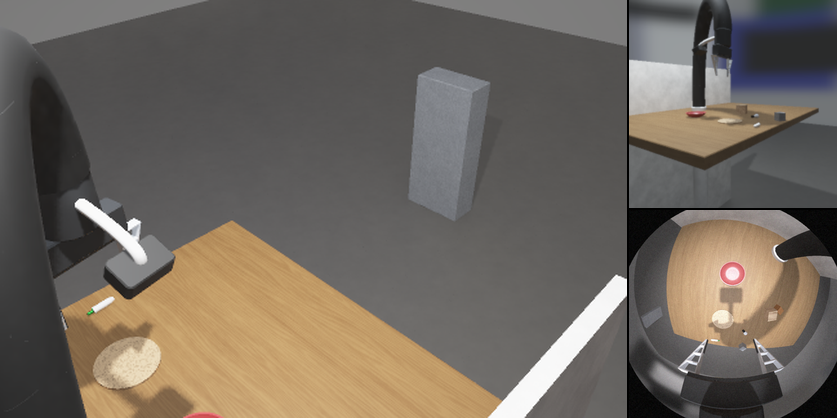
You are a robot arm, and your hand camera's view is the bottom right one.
Input: Report the distance the bulb at (x=744, y=332) lies ahead of the fingertips along the gripper's heading.
Output: The bulb at (x=744, y=332): 16.3 cm.
Input: Compute the x-y correction (end-effector frame, no approach) needed to point the gripper at the plug at (x=714, y=340).
Output: The offset is 9.1 cm to the left and 18.4 cm down.
Input: With 9 cm more along my pointing direction, would I still be short of the cube at (x=770, y=314)?
Output: Yes.
Input: I'm the arm. In my wrist camera, how far is the block at (x=779, y=309) above or below where I'm pointing?
Output: 0.9 cm up in the tool frame.
Input: how far from the bowl at (x=732, y=273) are the gripper tips right now
Output: That's about 22.9 cm.
Input: Does the coaster at (x=722, y=319) lie on the left-hand or right-hand side of the gripper?
Output: The coaster at (x=722, y=319)? left.
